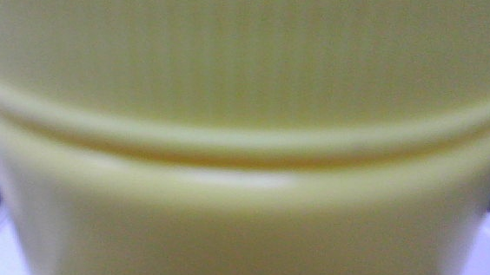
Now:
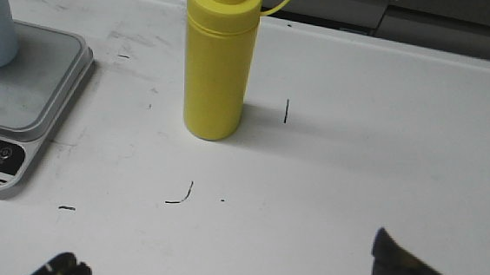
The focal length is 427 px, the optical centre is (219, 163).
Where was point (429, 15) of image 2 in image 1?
out of view
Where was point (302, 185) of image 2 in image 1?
out of view
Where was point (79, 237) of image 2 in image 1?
out of view
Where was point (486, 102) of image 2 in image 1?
out of view
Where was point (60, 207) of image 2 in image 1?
out of view
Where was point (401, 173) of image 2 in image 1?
out of view
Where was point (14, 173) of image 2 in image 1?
out of view
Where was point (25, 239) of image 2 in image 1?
out of view
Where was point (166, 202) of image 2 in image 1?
out of view
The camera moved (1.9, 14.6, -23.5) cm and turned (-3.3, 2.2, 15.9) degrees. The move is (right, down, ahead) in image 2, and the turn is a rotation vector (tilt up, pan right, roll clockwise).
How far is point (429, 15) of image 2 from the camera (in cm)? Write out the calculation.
In image 1: out of view, so can't triangulate
Depth by eye: about 56.7 cm
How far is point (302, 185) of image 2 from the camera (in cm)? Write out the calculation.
In image 1: out of view, so can't triangulate
Depth by eye: about 45.2 cm
